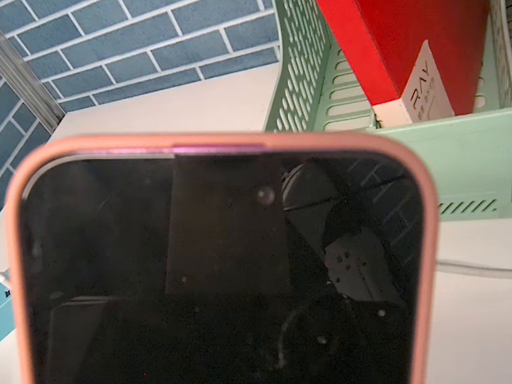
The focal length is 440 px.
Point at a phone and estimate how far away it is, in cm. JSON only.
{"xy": [225, 266], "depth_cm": 7.6}
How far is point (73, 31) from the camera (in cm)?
65.7
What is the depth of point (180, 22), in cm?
58.9
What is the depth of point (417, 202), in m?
0.078
